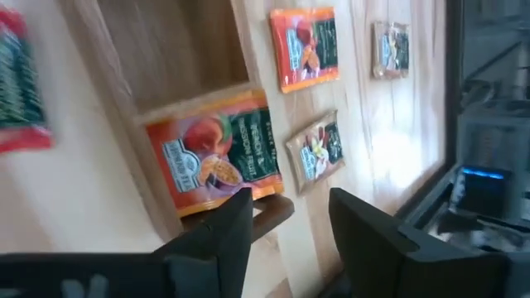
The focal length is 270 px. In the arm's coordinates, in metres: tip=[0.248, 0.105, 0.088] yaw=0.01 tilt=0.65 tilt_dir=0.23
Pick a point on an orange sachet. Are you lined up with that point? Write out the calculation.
Orange sachet: at (305, 46)
Going straight down, the gripper lands at: (229, 165)
Offset right in the image ≈ 0.108 m
Offset up in the image ≈ 0.077 m
Image right, in the arm's axes = (cos(yaw), sin(yaw)) = (cos(0.01), sin(0.01)) = (1.000, 0.010)
Image up, in the arm's axes = (-sin(yaw), cos(yaw)) = (-0.010, 1.000)
Move = offset right * image right + offset up * image up = 0.108 * (1.000, 0.010) + 0.077 * (-0.010, 1.000) = (0.107, 0.078) m
Goal = tip + move = (0.248, 0.105) + (0.107, 0.078) = (0.355, 0.183) m
Length of the move = sqrt(0.107^2 + 0.078^2) = 0.132 m
Lined up (within 0.02 m)? 0.132 >= 0.02, so no
